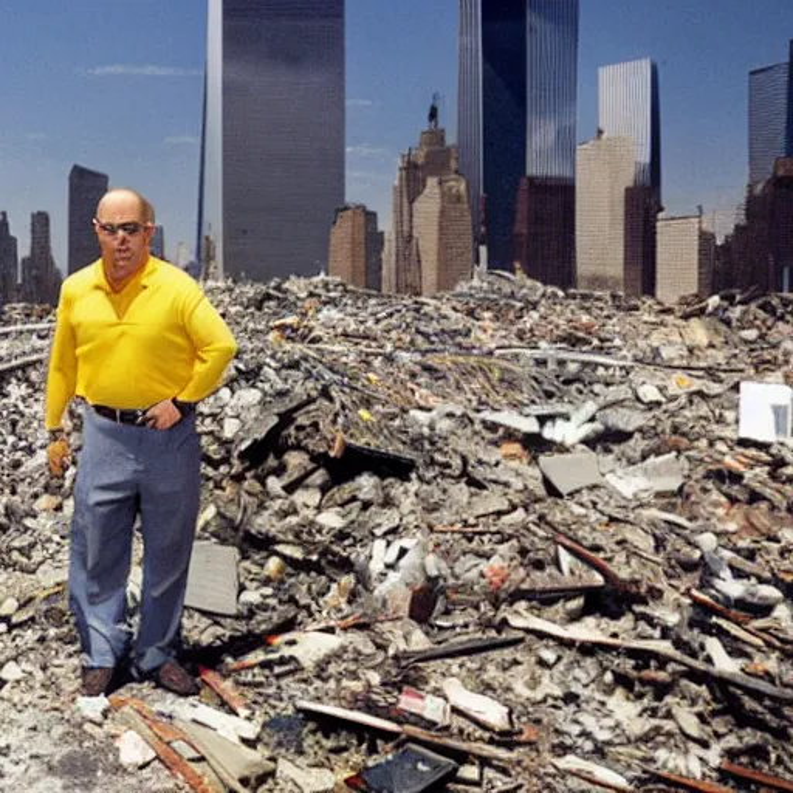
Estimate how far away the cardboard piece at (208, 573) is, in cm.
458.6
